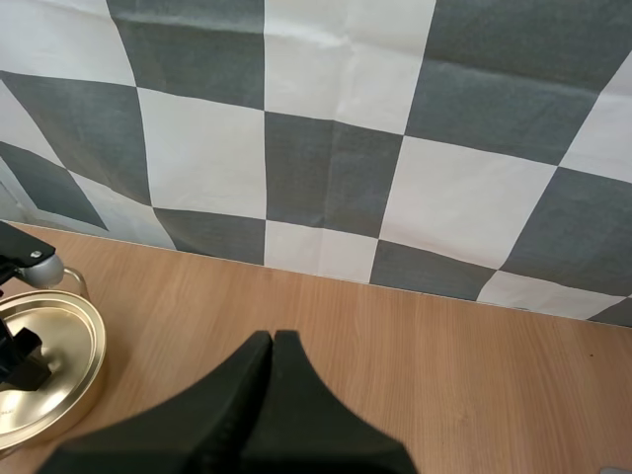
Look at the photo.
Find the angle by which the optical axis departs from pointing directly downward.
40°

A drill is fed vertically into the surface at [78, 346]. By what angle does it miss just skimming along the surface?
84°

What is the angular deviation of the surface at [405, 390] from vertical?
90°

